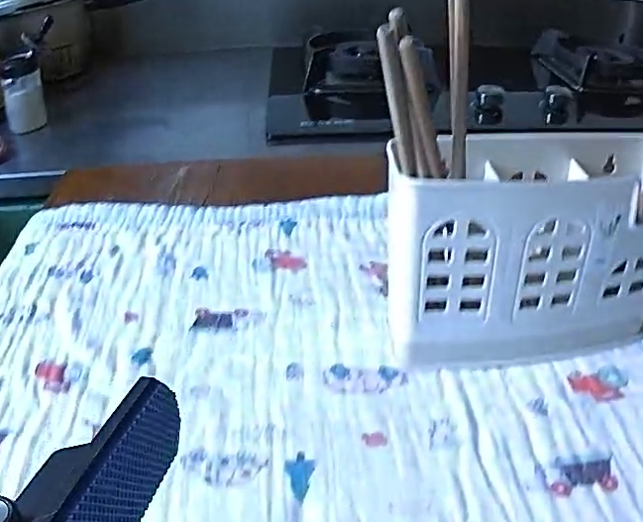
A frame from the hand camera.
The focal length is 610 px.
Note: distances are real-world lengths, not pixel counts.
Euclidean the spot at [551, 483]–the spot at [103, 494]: 0.297 meters
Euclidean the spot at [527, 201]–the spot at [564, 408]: 0.139 meters
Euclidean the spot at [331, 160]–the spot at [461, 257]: 0.354 meters
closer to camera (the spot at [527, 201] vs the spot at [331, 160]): The spot at [527, 201]
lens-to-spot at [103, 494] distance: 0.088 meters
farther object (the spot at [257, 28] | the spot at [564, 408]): The spot at [257, 28]
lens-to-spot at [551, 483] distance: 0.318 meters
